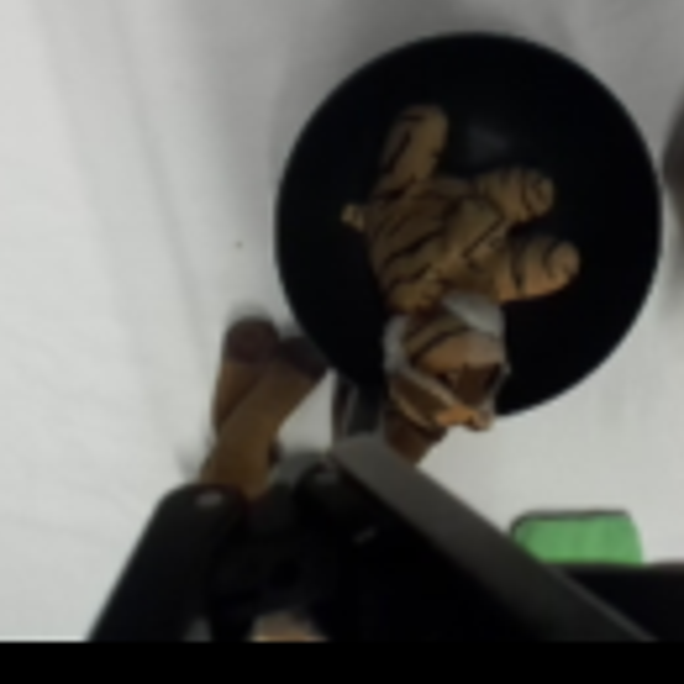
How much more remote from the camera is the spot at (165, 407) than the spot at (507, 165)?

Approx. 6.2 cm.

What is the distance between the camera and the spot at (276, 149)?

Approx. 32.9 cm.

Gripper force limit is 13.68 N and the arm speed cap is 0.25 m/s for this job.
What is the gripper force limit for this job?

13.68 N

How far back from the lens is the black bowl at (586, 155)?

Approx. 29.1 cm.

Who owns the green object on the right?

The photo can't show who owns it.

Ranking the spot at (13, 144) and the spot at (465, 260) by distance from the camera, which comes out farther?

The spot at (13, 144).

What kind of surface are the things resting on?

They are resting on a white surface that looks like cloth.

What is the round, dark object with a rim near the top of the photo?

A black bowl or plate

